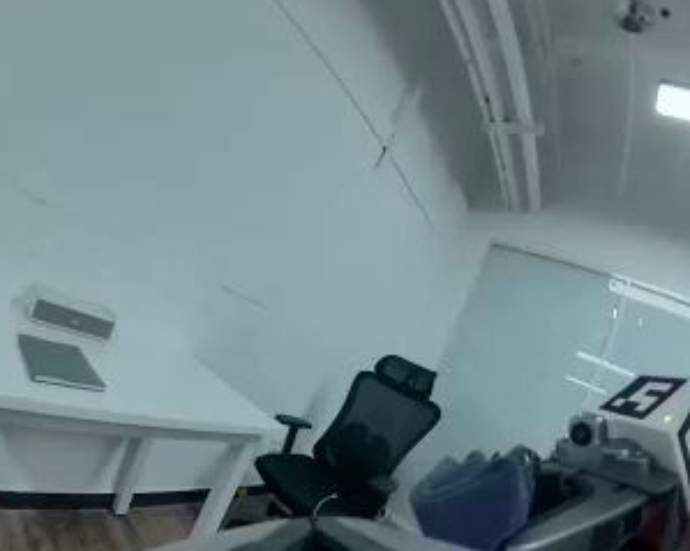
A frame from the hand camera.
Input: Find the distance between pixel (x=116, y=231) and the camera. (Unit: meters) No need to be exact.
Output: Estimated at 1.0 m.
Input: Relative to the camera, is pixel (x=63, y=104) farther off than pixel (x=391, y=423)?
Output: no
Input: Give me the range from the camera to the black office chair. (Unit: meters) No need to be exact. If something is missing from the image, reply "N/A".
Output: Close to 1.8 m.
